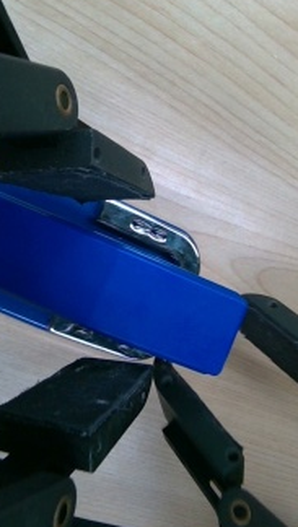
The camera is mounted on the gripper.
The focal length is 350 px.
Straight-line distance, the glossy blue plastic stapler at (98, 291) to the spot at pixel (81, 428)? 3.3 cm.
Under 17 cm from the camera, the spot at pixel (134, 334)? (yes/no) Yes.
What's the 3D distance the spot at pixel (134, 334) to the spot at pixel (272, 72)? 14.2 cm.
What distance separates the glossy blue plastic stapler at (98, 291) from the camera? 9.1 cm.
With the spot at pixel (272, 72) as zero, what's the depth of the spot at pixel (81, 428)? -9.3 cm.
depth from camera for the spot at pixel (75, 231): 8.8 cm.
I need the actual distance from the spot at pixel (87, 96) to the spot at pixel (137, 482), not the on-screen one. 16.7 cm.
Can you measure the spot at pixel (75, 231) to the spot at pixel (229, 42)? 12.5 cm.
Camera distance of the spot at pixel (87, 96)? 13.8 cm.
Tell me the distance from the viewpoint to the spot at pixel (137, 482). 16.0 cm.
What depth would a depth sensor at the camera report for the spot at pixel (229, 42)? 15.4 cm.
